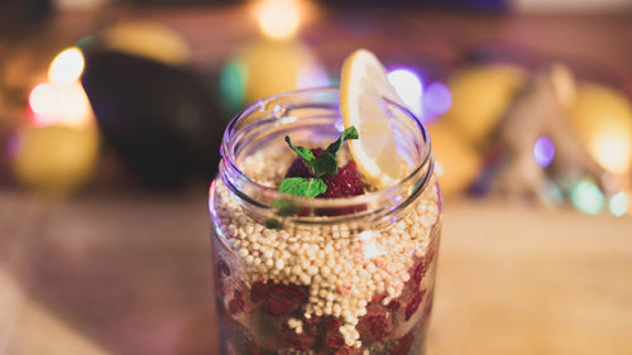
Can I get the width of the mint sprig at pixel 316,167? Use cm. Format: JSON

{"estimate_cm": 2.4}

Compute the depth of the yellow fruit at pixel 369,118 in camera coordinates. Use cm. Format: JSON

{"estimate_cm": 37.8}

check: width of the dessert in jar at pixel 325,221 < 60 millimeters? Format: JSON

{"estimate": false}

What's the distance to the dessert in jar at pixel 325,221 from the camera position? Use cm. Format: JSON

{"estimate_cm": 35.0}

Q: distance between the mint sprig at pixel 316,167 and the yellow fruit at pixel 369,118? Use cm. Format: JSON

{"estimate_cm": 3.1}

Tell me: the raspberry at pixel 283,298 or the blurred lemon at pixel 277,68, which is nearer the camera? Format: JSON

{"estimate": "raspberry"}

